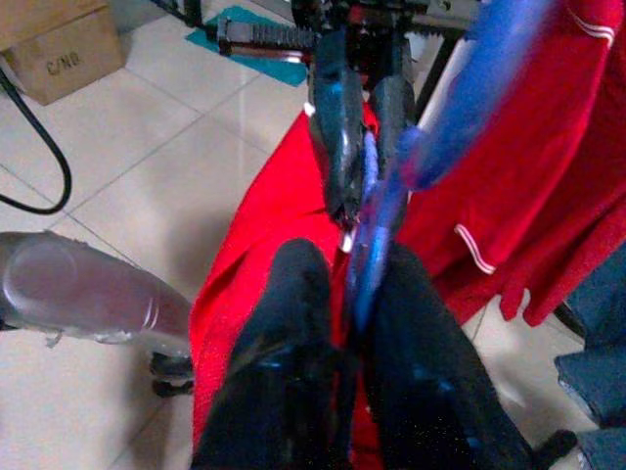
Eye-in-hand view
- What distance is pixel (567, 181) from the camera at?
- Close to 41.8 centimeters.
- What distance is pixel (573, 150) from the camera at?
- Close to 39.6 centimeters.
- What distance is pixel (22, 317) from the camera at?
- Close to 35.3 centimeters.
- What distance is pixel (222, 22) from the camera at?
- Close to 16.0 centimeters.
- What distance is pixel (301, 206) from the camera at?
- Close to 15.2 centimeters.
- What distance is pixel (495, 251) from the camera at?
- Close to 48.5 centimeters.
